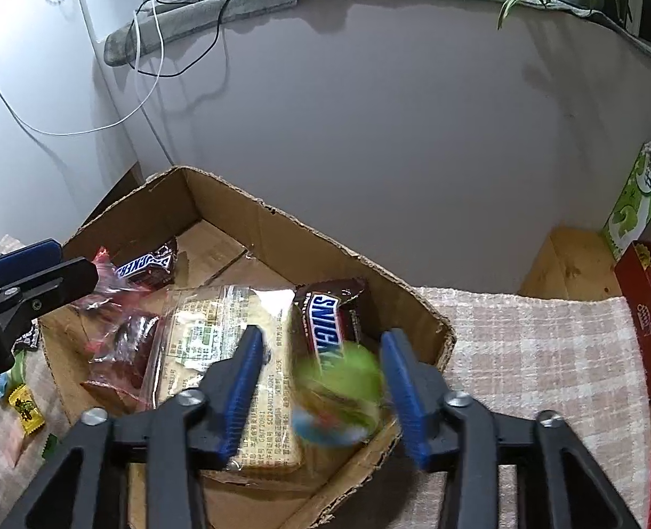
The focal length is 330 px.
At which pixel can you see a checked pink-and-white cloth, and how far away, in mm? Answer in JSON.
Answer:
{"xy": [532, 342], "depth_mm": 188}

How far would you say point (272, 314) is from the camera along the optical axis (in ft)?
0.583

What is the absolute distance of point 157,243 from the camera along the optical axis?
271mm

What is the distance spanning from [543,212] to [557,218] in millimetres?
43

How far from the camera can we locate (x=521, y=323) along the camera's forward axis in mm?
198

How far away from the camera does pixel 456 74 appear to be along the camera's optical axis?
41.1cm

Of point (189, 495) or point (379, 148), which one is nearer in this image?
point (189, 495)

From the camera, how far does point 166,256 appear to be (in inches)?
9.30

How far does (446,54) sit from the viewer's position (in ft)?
1.283

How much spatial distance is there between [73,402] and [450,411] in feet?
0.599

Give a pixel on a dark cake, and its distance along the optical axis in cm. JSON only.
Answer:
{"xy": [121, 347], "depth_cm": 16.8}

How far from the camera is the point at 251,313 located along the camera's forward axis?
0.580 feet

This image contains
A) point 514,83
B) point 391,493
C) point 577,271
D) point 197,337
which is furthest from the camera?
point 577,271

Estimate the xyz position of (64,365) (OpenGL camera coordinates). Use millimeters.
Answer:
(-162, -65, -149)

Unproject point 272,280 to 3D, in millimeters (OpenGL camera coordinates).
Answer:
(-39, -12, -241)

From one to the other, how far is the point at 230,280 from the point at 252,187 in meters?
0.467

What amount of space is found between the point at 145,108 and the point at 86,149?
0.502ft

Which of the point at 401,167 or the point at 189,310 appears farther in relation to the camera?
the point at 401,167

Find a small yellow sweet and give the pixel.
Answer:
[25,409]

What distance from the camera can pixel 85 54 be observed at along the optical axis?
42.4 centimetres
